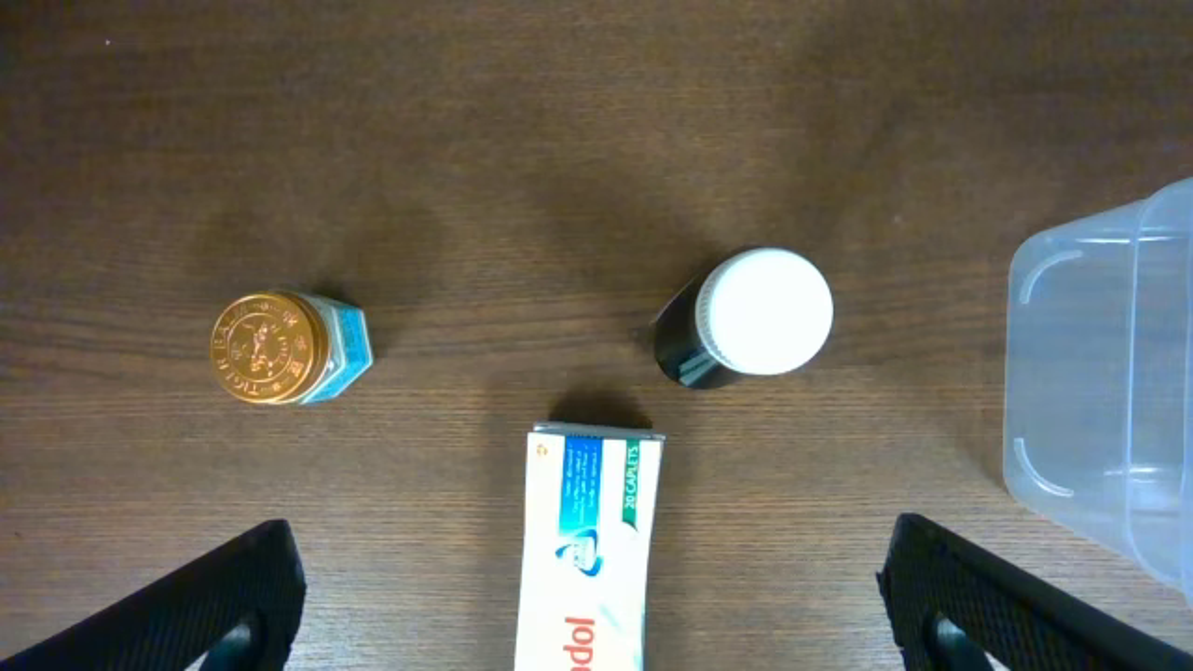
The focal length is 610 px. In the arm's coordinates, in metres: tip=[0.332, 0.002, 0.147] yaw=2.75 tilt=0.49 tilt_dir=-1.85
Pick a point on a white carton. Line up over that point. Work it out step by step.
White carton: at (589, 474)
Where the gripper would land: (615, 439)
Error right in the image ≈ -0.009 m
Error up in the image ≈ -0.012 m
Image right, in the arm's axes = (cos(yaw), sin(yaw)) = (cos(2.75), sin(2.75)) = (-0.924, 0.382)
Image up, in the arm's axes = (-sin(yaw), cos(yaw)) = (-0.382, -0.924)
Move = error right × image right + error up × image up = -0.009 × (-0.924, 0.382) + (-0.012) × (-0.382, -0.924) = (0.013, 0.008) m
New position = tip + move = (0.332, 0.002) + (0.013, 0.008) = (0.345, 0.010) m
Length of the move = √(0.013² + 0.008²) = 0.015 m
Lined up before the move (within 0.02 m)? 0.015 < 0.02, so yes
